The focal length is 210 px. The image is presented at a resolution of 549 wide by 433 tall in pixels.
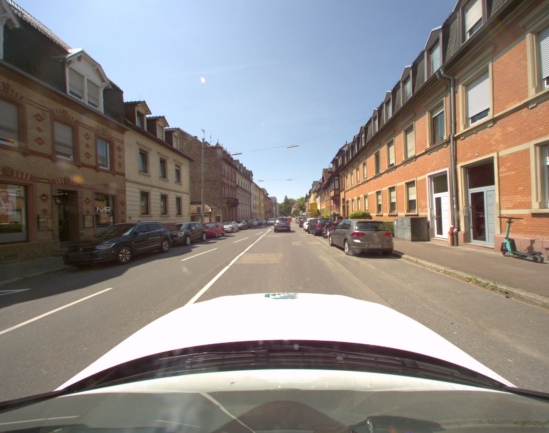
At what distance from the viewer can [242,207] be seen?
46.8 meters

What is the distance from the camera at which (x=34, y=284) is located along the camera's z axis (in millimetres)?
6074

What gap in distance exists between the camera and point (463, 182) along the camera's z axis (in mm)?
8517

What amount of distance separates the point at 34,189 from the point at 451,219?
730 inches

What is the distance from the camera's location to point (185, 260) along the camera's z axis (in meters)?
8.65

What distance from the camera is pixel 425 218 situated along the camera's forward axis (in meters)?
10.7

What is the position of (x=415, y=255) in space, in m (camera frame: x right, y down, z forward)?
(5.09, 1.46, 7.62)

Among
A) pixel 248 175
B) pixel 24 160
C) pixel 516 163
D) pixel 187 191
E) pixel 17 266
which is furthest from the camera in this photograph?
pixel 248 175

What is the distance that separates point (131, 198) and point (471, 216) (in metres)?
19.4

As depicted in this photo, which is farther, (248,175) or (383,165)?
(248,175)

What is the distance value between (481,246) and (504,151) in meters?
3.40

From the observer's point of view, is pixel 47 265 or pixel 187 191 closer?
pixel 47 265

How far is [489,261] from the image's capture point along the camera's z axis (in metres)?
6.17

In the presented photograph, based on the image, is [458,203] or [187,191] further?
[187,191]

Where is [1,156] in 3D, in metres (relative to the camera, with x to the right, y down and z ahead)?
(-10.84, -2.28, 8.05)

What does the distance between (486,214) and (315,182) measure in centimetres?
7273

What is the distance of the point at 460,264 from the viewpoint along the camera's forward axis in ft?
19.9

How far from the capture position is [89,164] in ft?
37.9

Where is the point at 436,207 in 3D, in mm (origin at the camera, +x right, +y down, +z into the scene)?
(8098, -397, 10494)

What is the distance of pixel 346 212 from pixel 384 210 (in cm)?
1210

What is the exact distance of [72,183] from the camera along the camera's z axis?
34.9 feet

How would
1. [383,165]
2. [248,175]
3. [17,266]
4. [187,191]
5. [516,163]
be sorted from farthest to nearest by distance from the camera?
[248,175]
[187,191]
[383,165]
[17,266]
[516,163]

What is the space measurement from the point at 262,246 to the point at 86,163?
10785 millimetres
